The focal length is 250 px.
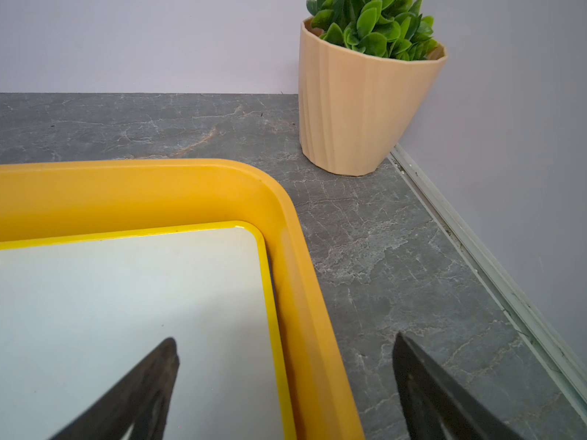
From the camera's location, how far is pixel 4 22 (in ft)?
0.914

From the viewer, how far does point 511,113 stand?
0.832ft

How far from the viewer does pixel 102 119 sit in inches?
12.48

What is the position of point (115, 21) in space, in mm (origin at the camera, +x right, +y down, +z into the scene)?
(-225, -234, 297)

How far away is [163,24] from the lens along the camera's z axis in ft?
1.000

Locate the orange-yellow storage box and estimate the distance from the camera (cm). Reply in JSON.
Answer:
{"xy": [121, 191], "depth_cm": 16.1}

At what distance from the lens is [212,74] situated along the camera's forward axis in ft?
1.170

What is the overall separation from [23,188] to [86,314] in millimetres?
85

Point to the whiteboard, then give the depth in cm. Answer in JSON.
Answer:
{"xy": [83, 324], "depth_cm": 12.9}

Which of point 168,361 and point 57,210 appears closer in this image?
point 168,361

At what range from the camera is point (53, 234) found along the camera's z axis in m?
0.165

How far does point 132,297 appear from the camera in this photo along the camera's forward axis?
0.461 feet

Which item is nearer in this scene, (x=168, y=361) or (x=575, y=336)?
(x=168, y=361)

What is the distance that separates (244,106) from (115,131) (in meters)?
0.178

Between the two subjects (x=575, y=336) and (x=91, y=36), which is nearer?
(x=575, y=336)

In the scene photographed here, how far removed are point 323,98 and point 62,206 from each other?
0.219m

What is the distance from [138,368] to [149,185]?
0.119 m

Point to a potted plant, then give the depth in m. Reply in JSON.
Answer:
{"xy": [364, 95], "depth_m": 0.212}

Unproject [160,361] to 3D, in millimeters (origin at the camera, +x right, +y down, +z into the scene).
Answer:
(-46, 46, 85)

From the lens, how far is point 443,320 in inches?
7.64
